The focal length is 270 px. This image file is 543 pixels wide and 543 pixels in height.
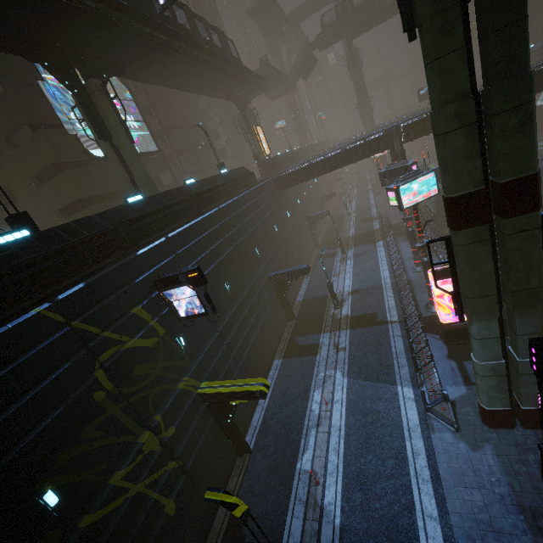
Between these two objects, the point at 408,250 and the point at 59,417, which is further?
the point at 408,250

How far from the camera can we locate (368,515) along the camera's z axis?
10.4 metres

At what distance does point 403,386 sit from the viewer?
14.7 metres

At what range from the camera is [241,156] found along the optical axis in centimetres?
5159

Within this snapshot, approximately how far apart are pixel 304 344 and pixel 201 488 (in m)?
11.4

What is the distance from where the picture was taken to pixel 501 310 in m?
9.62

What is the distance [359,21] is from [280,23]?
923 inches

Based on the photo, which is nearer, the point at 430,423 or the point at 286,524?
the point at 286,524

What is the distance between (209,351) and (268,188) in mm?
19440

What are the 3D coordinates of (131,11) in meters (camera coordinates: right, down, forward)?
(-8.24, -15.27, 15.94)

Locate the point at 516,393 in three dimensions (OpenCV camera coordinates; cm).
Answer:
(979, 487, 1086)

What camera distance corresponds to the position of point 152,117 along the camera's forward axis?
1350 inches

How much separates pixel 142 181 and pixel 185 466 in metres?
16.0

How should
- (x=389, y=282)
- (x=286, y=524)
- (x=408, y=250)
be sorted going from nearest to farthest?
(x=286, y=524)
(x=389, y=282)
(x=408, y=250)

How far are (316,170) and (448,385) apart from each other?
22.3 meters

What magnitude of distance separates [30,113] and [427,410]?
31.2 metres

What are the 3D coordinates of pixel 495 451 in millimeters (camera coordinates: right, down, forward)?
(8800, 7097, 10688)

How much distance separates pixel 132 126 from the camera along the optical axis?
27.5 metres

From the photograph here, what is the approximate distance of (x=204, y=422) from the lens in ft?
43.0

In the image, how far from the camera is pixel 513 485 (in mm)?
9625

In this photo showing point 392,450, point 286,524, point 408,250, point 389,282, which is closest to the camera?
point 286,524

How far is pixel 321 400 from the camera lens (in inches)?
628

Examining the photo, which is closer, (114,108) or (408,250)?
(114,108)
